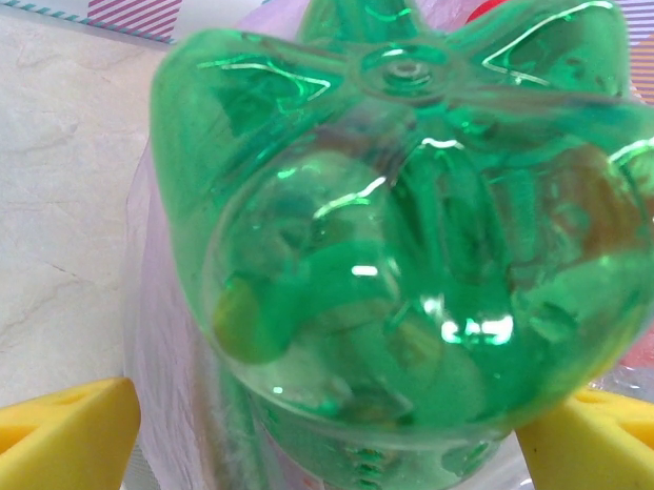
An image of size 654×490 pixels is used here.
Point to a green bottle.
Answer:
(392,254)

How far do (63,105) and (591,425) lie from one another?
443mm

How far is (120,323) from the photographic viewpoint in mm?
321

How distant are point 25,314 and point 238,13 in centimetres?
39.7

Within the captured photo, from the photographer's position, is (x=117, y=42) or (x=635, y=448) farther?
(x=117, y=42)

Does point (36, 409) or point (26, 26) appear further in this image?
point (26, 26)

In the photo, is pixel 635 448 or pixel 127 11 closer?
pixel 635 448

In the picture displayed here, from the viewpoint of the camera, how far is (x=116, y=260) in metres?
0.339

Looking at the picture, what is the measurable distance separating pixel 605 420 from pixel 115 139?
0.421m

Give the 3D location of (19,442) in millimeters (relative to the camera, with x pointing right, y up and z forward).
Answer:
(-50, -32, 66)

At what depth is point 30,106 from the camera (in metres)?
0.353

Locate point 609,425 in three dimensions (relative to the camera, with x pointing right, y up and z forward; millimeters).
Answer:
(46, -30, 68)

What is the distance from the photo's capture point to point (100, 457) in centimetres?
7.8

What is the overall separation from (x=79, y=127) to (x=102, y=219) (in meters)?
0.094

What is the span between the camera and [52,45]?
1.277 ft

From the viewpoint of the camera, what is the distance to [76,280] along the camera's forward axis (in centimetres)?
31.6

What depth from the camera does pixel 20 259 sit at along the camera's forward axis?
302mm

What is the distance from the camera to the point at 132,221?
36.0 centimetres
